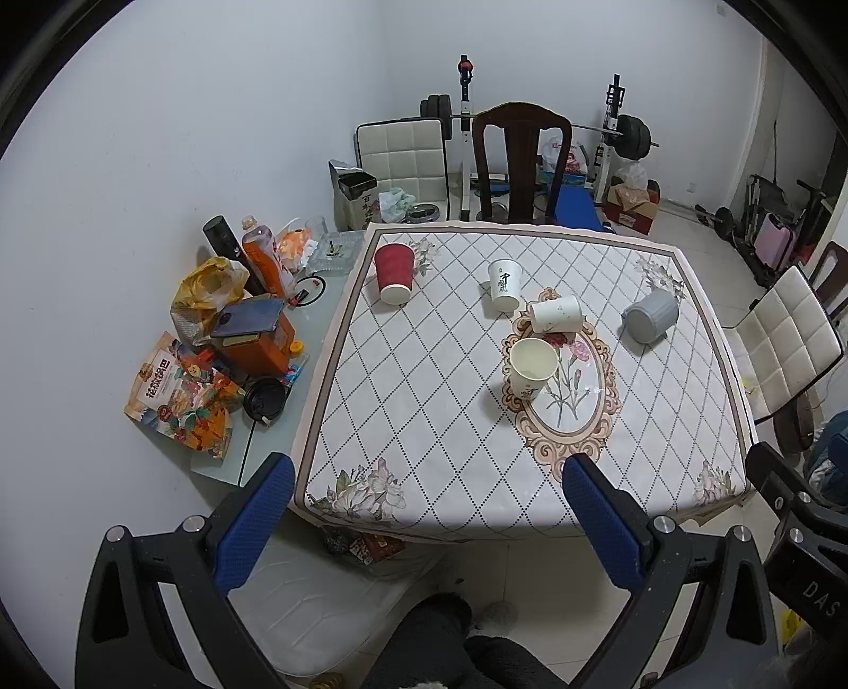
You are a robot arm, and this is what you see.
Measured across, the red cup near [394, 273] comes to 7.6 centimeters.
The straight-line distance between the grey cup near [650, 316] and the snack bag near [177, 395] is 86.2 centimeters.
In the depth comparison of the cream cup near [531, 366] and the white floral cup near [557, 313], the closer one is the cream cup.
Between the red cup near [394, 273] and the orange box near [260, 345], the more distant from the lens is the red cup.
